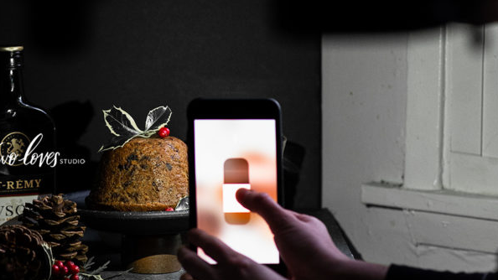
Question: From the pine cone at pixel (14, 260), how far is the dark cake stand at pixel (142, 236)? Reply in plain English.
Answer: About 0.16 metres.

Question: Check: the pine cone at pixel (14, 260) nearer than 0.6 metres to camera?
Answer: no

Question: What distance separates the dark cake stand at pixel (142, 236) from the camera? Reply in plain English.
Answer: 1.49 metres from the camera.

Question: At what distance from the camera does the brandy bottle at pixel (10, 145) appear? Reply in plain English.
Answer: It's roughly 1.52 metres from the lens.

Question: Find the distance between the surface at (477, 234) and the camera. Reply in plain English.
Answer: 1.65 metres, roughly.

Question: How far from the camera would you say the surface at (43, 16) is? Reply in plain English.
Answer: Roughly 1.74 metres.

